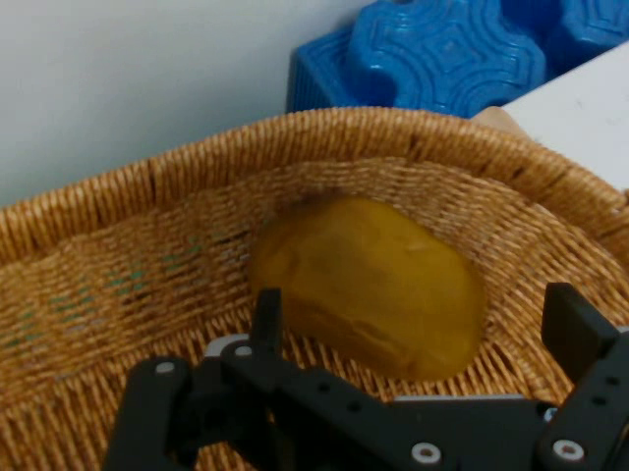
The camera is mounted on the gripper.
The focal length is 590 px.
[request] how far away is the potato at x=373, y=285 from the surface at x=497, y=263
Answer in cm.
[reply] 7.0
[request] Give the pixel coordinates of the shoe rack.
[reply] not in frame
